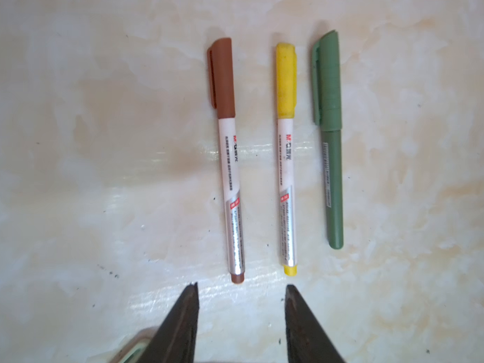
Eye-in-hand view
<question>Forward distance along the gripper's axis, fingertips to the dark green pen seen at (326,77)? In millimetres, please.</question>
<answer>around 93 millimetres</answer>
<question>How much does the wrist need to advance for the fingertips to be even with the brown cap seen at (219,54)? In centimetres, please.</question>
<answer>around 8.3 centimetres</answer>
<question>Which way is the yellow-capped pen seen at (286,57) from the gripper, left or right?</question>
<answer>right</answer>
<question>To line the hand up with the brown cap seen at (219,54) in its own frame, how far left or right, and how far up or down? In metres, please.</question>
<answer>left 0.010 metres / up 0.079 metres</answer>
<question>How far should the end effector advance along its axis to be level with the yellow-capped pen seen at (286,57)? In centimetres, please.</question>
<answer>around 9.0 centimetres</answer>
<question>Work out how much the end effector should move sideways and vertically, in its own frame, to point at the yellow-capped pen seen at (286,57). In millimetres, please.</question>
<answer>right 30 millimetres / up 77 millimetres</answer>
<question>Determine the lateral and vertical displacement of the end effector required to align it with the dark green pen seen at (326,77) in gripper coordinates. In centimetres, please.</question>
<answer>right 5.6 centimetres / up 6.6 centimetres</answer>
